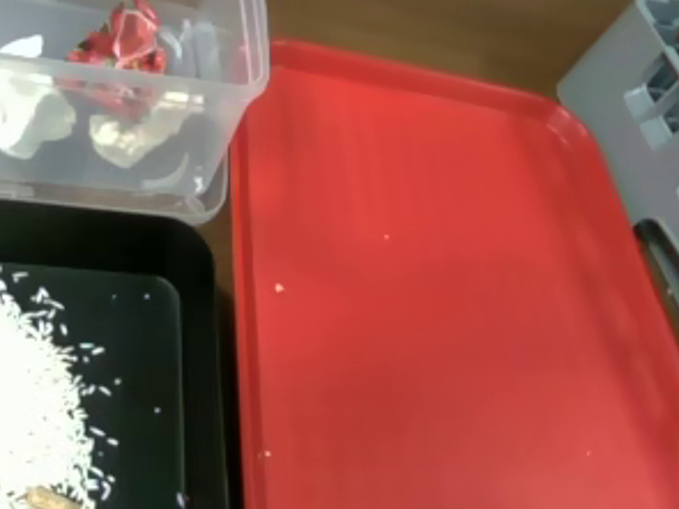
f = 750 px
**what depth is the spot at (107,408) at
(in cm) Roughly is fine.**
35 cm

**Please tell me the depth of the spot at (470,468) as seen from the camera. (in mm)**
402 mm

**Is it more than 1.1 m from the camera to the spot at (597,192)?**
nope

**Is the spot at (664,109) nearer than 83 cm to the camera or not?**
yep

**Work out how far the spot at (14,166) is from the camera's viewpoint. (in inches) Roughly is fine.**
15 in

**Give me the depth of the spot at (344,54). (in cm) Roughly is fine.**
55 cm

